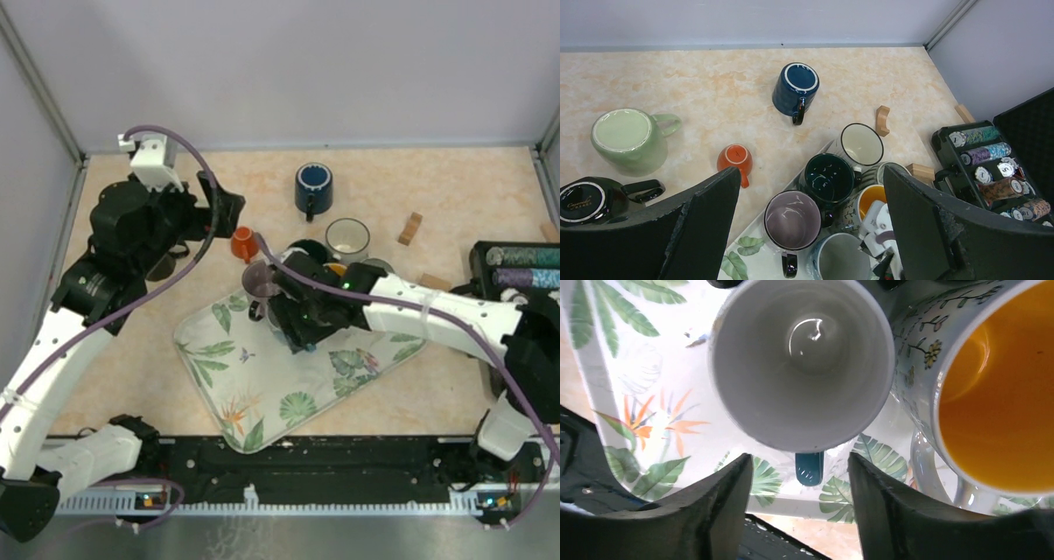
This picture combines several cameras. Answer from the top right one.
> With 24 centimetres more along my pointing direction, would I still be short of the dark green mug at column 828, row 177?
No
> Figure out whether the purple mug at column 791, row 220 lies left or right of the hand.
Left
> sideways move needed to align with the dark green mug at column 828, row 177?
3.2 centimetres right
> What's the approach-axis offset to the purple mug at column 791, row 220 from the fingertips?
Approx. 9.7 centimetres
